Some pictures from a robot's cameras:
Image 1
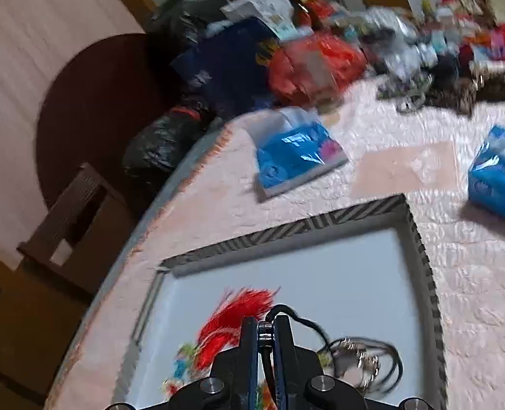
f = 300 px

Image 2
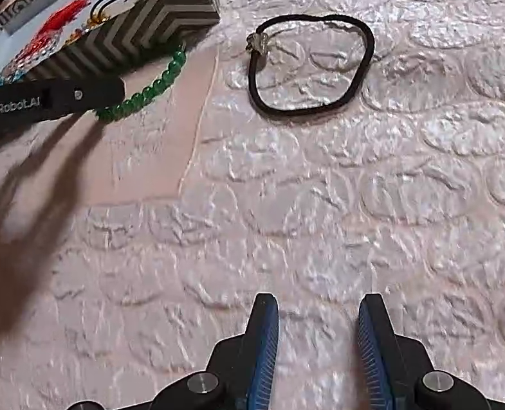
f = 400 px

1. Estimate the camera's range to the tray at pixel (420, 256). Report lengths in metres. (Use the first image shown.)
0.226
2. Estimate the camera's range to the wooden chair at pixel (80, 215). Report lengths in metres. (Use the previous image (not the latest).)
0.888
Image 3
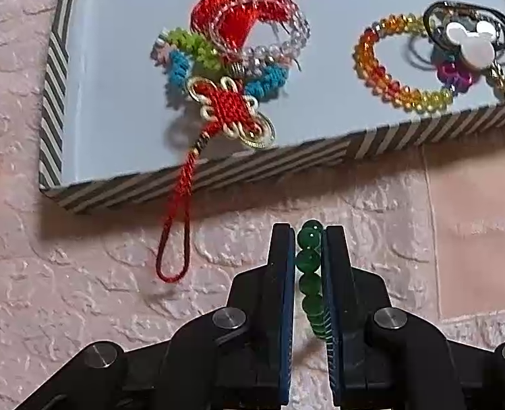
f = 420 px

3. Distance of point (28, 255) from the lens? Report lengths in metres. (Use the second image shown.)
0.209
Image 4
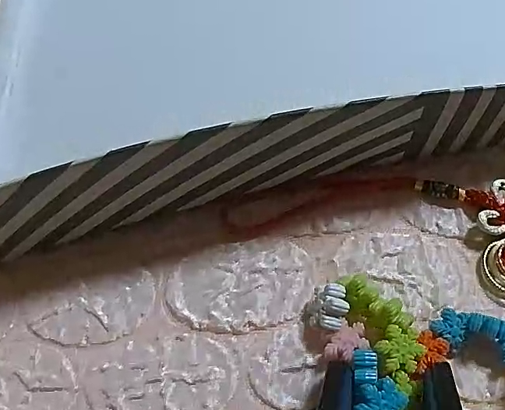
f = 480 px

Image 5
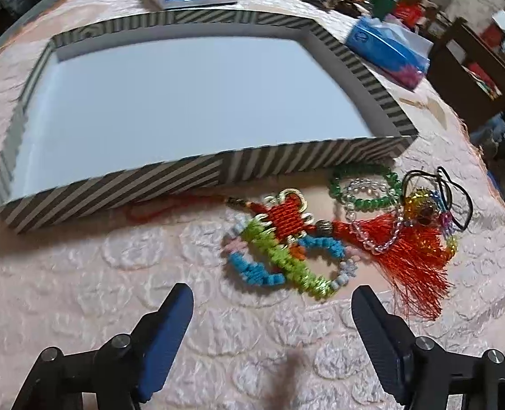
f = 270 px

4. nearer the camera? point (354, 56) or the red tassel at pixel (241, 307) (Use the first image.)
red tassel at pixel (241, 307)
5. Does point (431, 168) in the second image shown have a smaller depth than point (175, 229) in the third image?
yep
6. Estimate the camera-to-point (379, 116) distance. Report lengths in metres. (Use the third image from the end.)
0.216
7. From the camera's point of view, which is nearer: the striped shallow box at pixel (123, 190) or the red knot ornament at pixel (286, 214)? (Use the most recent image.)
striped shallow box
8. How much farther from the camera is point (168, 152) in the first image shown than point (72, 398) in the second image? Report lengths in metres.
0.749
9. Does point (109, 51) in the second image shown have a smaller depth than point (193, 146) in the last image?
nope
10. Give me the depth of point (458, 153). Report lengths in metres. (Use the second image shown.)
0.134
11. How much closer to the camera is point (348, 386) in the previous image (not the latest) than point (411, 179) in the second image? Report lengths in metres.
0.034
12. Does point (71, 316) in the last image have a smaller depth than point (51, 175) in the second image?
yep
